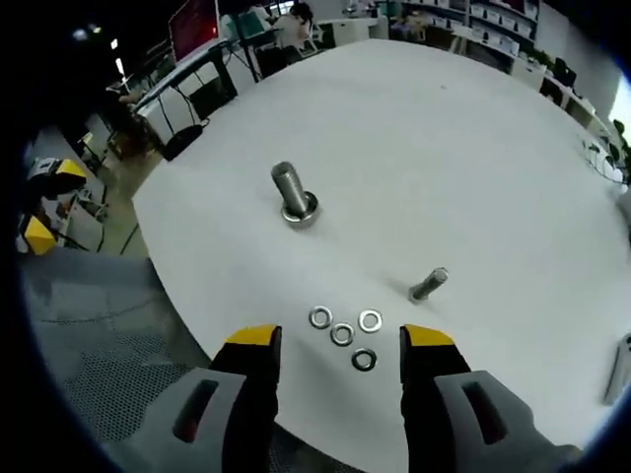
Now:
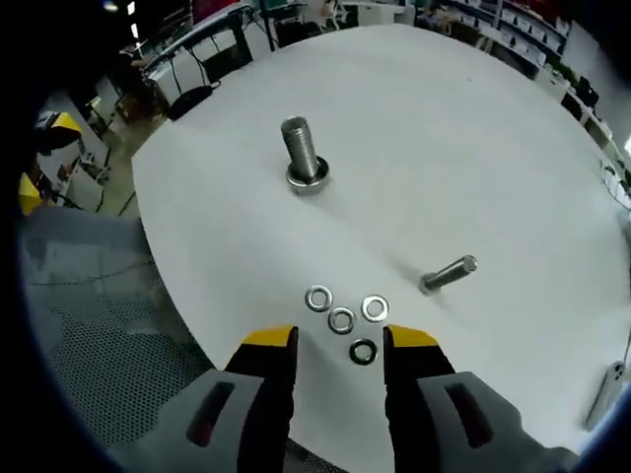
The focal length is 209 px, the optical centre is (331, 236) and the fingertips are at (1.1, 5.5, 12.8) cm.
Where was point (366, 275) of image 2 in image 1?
[360, 292]
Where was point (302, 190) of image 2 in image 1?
[296, 224]
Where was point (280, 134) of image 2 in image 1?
[270, 178]
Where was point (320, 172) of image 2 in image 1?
[311, 206]
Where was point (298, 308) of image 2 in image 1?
[303, 328]
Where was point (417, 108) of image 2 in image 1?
[395, 128]
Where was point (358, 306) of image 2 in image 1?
[355, 321]
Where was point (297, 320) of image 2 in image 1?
[303, 338]
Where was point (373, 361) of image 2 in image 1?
[373, 368]
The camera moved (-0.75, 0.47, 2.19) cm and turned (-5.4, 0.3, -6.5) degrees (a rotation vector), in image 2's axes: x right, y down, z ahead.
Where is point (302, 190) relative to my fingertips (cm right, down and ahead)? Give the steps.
Match in image 1: (296, 224)
Lens distortion: small
With the camera's turn undone = (296, 224) rotated by (5.4, -0.3, 6.5) degrees = (297, 200)
Disparity in y = 200 − 190 = 10 px
Pixels from centre = 200 − 236 = -36 px
Depth = (focal length × move down − pixels from centre × move ahead) ÷ disparity = (209 × 0.47 − (-36) × 2.19) ÷ 10 = (98.23 − (-78.84)) ÷ 10 = 177.07 ÷ 10 = 17.7 cm
Right of the camera = (x − centre x) × depth ÷ focal length = (302 − 331) × 17.7 ÷ 209 = -2.5 cm
Down from the camera = (y − centre y) × depth ÷ focal length = (190 − 236) × 17.7 ÷ 209 = -3.9 cm
From the fingertips = (right, down, depth) − fingertips = (-2.5, -3.9, 17.7) − (1.1, 5.5, 12.8) = (-3.6, -9.4, 4.9) cm
If I closed now, would that point be between the fingertips? no
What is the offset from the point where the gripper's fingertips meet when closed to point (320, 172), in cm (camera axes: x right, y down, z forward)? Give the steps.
Match in image 1: (311, 206)
Lens distortion: too large to triangulate
Depth by eye ≈ 16.6 cm
Right of the camera = (x − centre x) × depth ÷ focal length = (320 − 331) × 16.6 ÷ 209 = -0.9 cm
Down from the camera = (y − centre y) × depth ÷ focal length = (172 − 236) × 16.6 ÷ 209 = -5.1 cm
From the fingertips = (right, down, depth) − fingertips = (-0.9, -5.1, 16.6) − (1.1, 5.5, 12.8) = (-2.0, -10.6, 3.8) cm
If I closed now, would that point be between the fingertips? no
